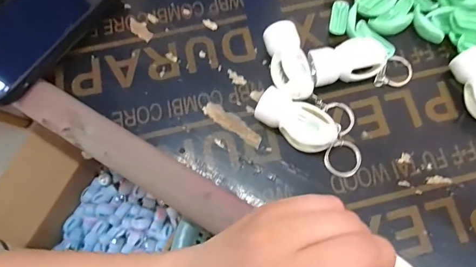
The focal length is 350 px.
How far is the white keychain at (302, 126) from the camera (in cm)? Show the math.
Edges: (262, 94), (362, 161)
Physical size ~ 9.8 cm
Size in the image = sqrt((362 - 262)**2 + (161 - 94)**2) = 120 px
Depth = focal length * physical size / size in the image = 350 * 9.8 / 120 = 28.6 cm
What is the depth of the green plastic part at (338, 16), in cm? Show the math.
Edges: (342, 0), (335, 35)
Physical size ~ 3.4 cm
Size in the image = sqrt((342 - 335)**2 + (35 - 0)**2) = 36 px
Depth = focal length * physical size / size in the image = 350 * 3.4 / 36 = 33.1 cm
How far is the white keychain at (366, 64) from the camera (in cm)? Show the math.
Edges: (310, 61), (408, 61)
Physical size ~ 8.6 cm
Size in the image = 408 - 310 = 98 px
Depth = focal length * physical size / size in the image = 350 * 8.6 / 98 = 30.7 cm
